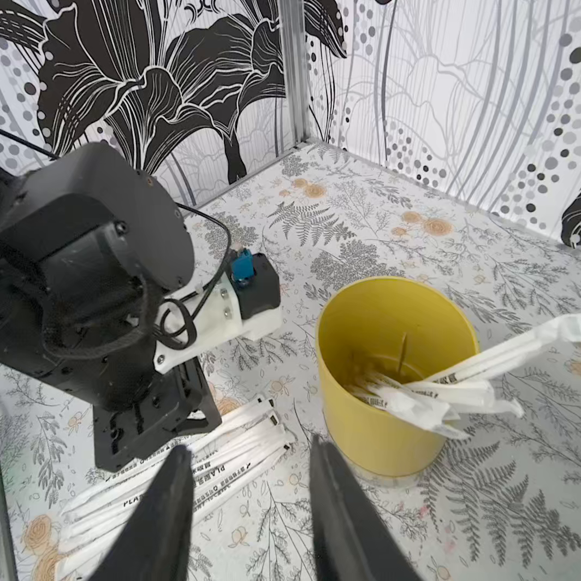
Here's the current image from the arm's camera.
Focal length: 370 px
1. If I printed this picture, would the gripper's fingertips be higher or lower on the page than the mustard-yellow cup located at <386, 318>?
lower
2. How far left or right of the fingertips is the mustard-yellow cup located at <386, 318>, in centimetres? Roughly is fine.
right by 12
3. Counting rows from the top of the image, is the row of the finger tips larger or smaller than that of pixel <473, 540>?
smaller
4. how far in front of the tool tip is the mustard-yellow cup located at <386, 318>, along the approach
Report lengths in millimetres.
219
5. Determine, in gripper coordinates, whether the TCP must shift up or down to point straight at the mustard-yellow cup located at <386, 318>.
down
